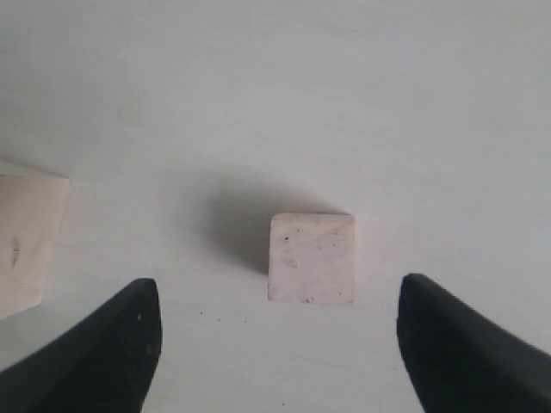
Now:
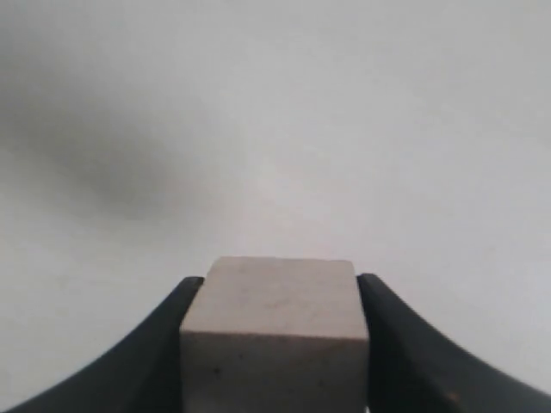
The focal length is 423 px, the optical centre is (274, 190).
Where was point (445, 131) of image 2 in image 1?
[426, 124]
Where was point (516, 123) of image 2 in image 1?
[474, 112]
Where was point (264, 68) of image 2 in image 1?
[296, 100]
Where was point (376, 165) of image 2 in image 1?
[382, 155]
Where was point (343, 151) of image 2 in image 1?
[357, 148]
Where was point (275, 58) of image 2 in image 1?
[303, 93]
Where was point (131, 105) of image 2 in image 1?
[209, 137]
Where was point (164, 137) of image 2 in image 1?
[232, 155]
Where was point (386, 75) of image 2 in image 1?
[378, 93]
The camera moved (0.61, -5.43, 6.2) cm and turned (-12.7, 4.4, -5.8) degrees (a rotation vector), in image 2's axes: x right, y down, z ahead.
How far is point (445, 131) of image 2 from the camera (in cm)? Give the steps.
Same point in image 1: (426, 124)
Lens distortion: small
Corrected for the turn = (426, 124) rotated by (12.7, -4.4, 5.8) degrees = (409, 41)
Shift in y = 41 - 131 = -90 px
Pixels from centre = 41 - 190 = -149 px
Depth = (focal length * move down - pixels from centre * move ahead) / shift = (423 * (-5.43) - (-149) * 6.2) / (-90) = (-2296.89 - (-923.8)) / (-90) = -1373.09 / (-90) = 15.3 cm
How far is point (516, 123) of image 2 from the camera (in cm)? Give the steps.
Same point in image 1: (474, 112)
Lens distortion: small
Corrected for the turn = (474, 112) rotated by (12.7, -4.4, 5.8) degrees = (458, 34)
Shift in y = 34 - 123 = -89 px
Pixels from centre = 34 - 190 = -156 px
Depth = (focal length * move down - pixels from centre * move ahead) / shift = (423 * (-5.43) - (-156) * 6.2) / (-89) = (-2296.89 - (-967.2)) / (-89) = -1329.69 / (-89) = 14.9 cm
